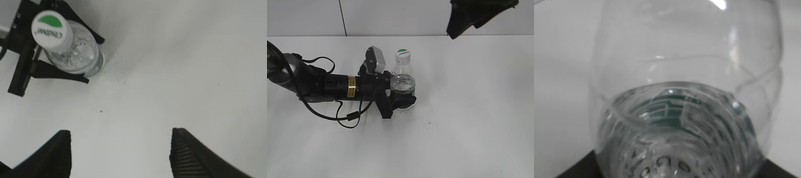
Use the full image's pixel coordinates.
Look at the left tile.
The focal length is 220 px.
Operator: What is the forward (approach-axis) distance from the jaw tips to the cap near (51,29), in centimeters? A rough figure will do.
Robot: Something like 10 cm.
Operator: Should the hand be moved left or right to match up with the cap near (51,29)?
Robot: From what I can see, left.
